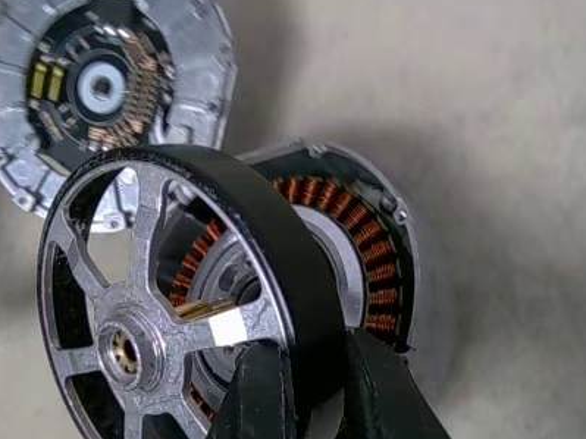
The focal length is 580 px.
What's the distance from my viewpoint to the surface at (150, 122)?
~0.183 meters
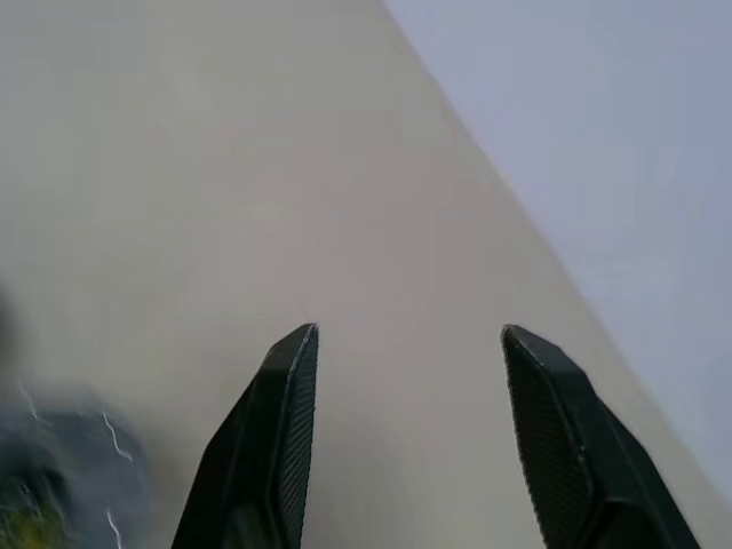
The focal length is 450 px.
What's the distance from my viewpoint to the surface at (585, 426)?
~0.069 meters
